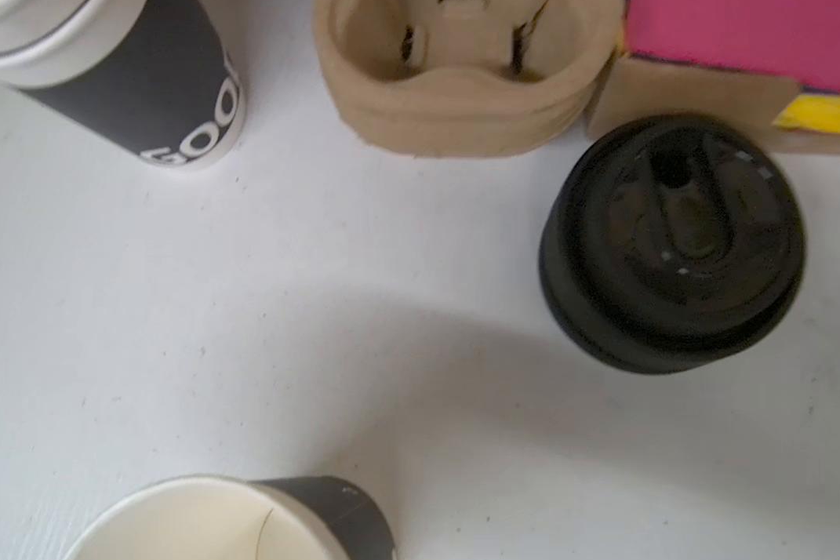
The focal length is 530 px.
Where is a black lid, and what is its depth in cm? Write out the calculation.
Position in the image: (674, 243)
Edges: (629, 125), (708, 361)
Size in the image = sqrt((708 - 629)**2 + (361 - 125)**2) = 249 px
Real size ~ 8.6 cm
Distance = focal length * real size / size in the image = 530 * 8.6 / 249 = 18.3 cm
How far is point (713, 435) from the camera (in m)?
0.211
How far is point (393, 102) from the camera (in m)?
0.179
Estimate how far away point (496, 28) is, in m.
0.219
